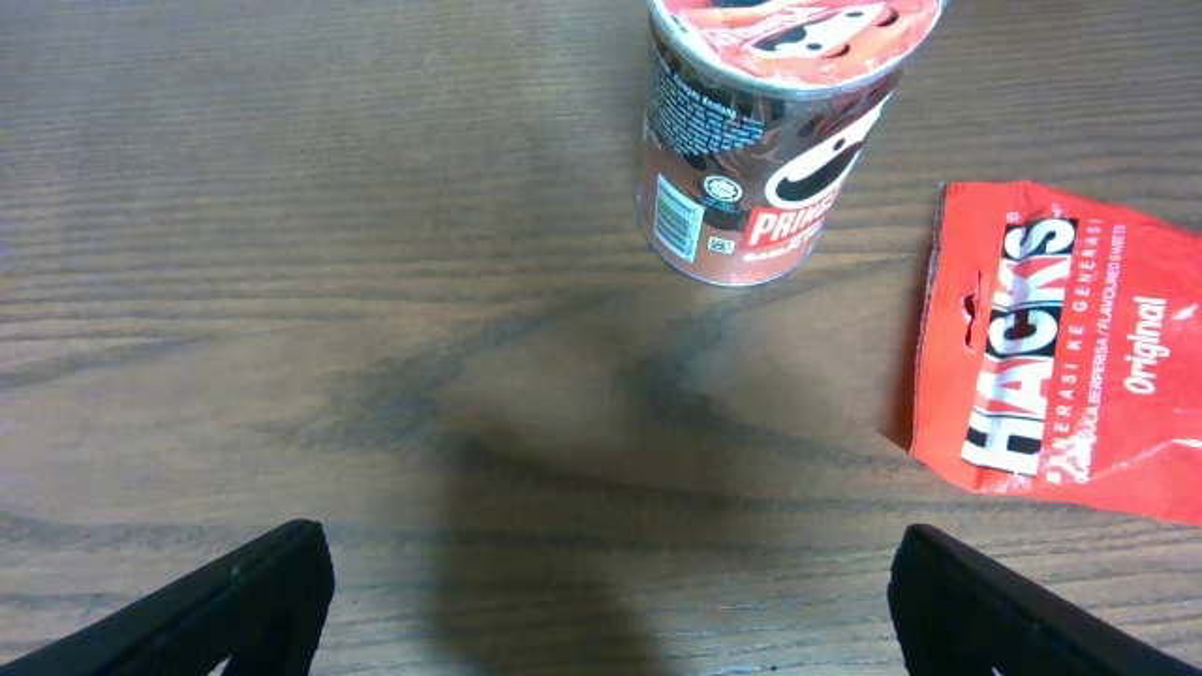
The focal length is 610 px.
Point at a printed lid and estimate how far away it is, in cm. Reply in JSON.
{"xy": [799, 46], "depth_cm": 12.9}
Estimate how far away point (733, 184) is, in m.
0.162
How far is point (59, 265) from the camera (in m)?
0.227
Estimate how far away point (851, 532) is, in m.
0.187
